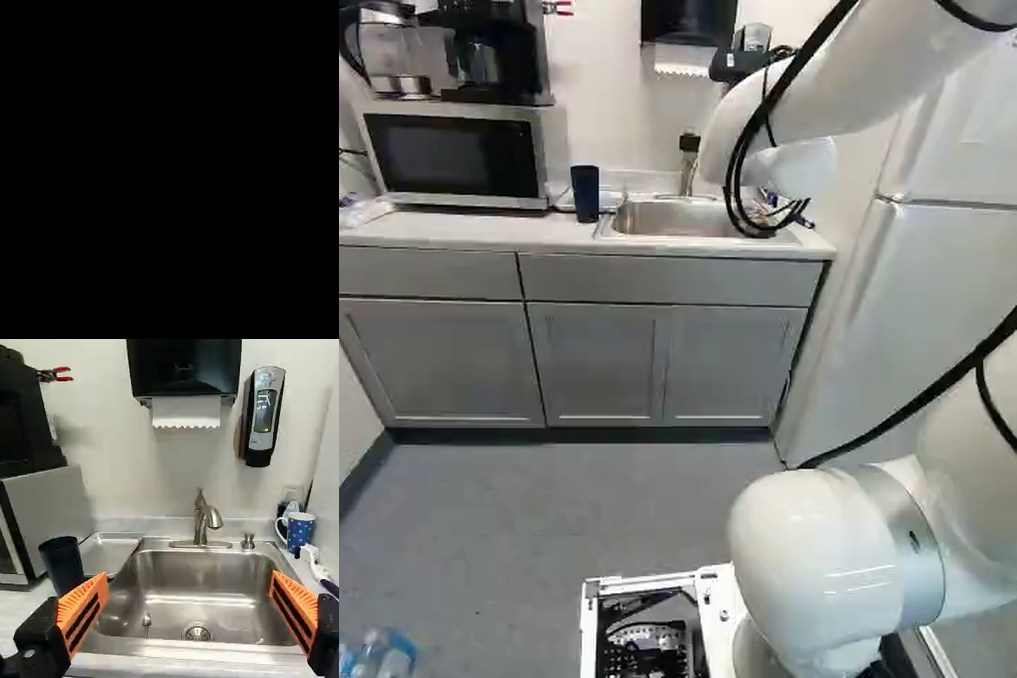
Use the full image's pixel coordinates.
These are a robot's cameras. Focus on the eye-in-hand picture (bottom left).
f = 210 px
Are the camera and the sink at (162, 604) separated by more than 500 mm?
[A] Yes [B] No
A
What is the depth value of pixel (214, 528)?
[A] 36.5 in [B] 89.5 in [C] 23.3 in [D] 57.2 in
C
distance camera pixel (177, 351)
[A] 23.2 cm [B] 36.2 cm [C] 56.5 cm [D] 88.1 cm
C
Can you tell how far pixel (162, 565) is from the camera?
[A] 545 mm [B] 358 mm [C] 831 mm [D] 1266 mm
C
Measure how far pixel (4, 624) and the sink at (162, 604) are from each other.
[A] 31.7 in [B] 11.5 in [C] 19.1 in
C
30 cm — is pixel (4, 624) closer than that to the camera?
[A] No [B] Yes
A
